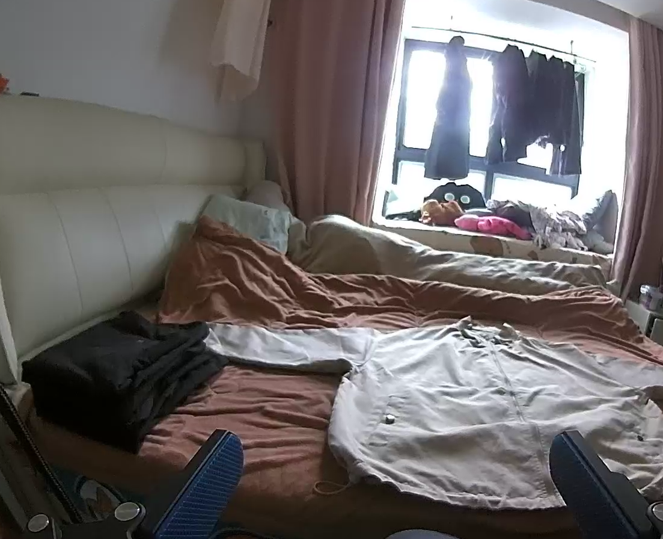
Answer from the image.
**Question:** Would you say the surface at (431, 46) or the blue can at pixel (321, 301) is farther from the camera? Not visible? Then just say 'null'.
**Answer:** null

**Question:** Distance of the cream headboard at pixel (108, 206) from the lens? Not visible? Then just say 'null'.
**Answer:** roughly 3.1 feet

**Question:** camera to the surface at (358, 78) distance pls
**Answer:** roughly 6.0 feet

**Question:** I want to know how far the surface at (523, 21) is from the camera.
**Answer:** roughly 6.3 feet

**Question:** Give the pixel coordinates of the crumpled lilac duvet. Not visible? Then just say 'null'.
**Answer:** null

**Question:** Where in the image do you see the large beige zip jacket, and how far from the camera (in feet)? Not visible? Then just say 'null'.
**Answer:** (485, 405), 1.9 feet

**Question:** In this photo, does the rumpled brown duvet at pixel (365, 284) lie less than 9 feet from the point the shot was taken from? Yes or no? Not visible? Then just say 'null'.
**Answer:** yes

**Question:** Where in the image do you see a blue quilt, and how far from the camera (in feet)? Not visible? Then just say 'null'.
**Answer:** null

